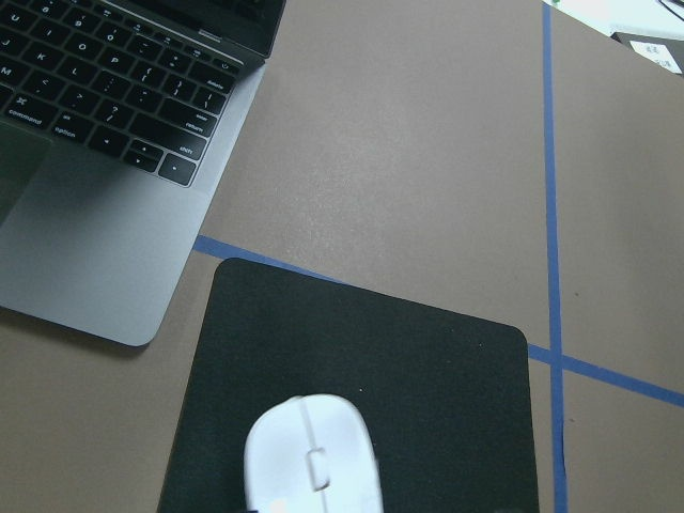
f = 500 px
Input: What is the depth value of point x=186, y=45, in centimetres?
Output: 31.9 centimetres.
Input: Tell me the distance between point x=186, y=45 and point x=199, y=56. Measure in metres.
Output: 0.011 metres.
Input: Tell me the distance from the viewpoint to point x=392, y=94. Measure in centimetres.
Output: 37.9 centimetres.
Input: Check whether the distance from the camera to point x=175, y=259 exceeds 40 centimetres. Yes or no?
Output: No.
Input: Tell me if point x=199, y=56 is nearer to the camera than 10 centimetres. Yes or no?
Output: No.
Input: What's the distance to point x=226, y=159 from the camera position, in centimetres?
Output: 29.5 centimetres.
